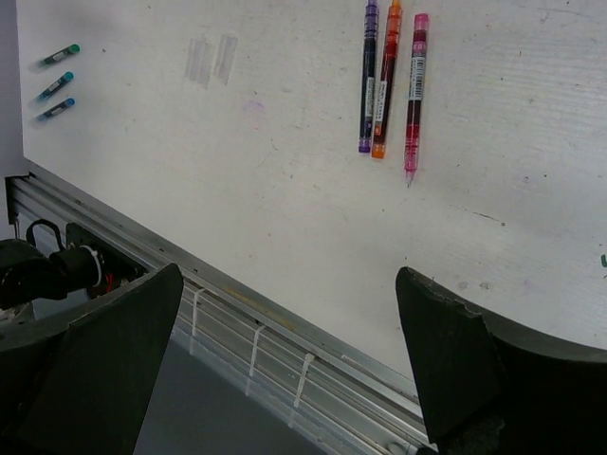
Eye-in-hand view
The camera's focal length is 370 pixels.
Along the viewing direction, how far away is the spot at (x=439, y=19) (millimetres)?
260 mm

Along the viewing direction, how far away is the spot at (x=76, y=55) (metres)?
0.519 m

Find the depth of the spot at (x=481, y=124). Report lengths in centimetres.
25.8 cm

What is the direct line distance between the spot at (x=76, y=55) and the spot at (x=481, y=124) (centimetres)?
54.6 cm

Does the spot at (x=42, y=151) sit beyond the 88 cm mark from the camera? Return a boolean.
False

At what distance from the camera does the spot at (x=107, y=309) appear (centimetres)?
9.7 cm

